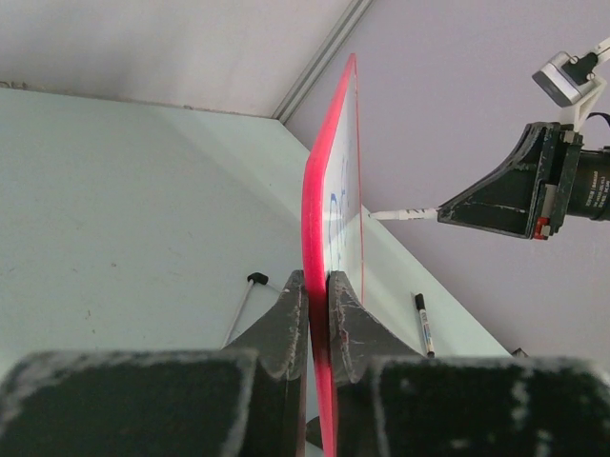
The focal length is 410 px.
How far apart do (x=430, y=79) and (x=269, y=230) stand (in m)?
0.475

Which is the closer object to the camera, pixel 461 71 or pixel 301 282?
pixel 301 282

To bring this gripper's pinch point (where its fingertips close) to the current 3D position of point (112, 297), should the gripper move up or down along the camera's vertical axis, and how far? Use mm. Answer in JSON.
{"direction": "down", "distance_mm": 38}

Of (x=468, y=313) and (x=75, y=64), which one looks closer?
(x=75, y=64)

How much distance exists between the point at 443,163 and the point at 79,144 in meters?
0.629

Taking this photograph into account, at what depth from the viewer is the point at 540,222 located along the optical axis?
339 millimetres

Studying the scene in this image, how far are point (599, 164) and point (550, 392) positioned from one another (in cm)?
37.3

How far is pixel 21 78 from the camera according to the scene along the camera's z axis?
47.9cm

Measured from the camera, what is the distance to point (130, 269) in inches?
14.87

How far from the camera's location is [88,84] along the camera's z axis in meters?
0.546

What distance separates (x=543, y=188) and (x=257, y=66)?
584mm

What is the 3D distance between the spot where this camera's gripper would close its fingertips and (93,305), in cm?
25.5

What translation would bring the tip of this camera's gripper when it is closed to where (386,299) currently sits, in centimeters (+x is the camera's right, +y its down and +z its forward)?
(12.0, 9.0, 47.8)

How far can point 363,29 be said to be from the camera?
0.840m

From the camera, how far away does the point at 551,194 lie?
332 mm

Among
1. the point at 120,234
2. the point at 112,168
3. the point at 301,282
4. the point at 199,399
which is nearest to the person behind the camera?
the point at 199,399

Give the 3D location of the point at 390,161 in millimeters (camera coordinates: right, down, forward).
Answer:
(180, -141, 854)

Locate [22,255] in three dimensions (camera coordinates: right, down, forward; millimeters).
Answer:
(-218, 21, 326)

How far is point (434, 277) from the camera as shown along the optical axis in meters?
0.846

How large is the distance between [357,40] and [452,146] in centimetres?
29.8

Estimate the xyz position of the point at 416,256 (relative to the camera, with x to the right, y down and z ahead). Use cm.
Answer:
(23.8, 5.9, 85.6)

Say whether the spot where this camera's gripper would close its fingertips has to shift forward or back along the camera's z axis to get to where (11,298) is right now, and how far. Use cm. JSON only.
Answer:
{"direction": "forward", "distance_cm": 14.9}

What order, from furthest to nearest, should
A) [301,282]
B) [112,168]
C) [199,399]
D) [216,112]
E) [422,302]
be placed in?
[216,112], [422,302], [112,168], [301,282], [199,399]

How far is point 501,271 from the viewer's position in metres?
0.785

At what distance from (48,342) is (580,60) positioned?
451 mm

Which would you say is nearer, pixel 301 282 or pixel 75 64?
pixel 301 282

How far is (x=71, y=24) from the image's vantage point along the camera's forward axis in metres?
0.470
